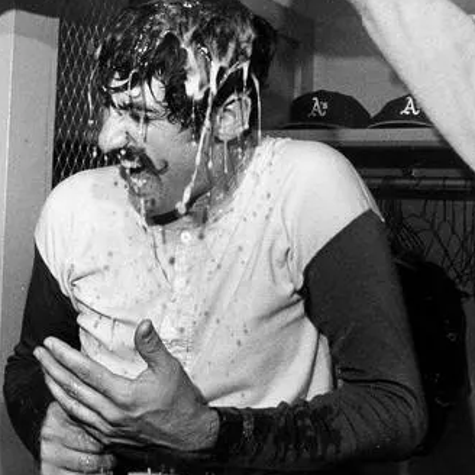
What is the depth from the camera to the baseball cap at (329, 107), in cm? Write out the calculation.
Edges: (288, 114), (371, 115)
True size parallel to the image plane ≈ 20.4 cm
Size in pixels = √((371 - 288)² + (115 - 114)²) = 83 px
Focal length ≈ 970 px
Distance = focal length · true size / size in pixels = 970 · 20.4 / 83 = 238.4 cm
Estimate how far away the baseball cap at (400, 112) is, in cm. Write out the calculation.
Edges: (370, 123), (430, 122)
True size parallel to the image plane ≈ 14.3 cm
Size in pixels = √((430 - 370)² + (123 - 122)²) = 60 px
Distance = focal length · true size / size in pixels = 970 · 14.3 / 60 = 231.2 cm
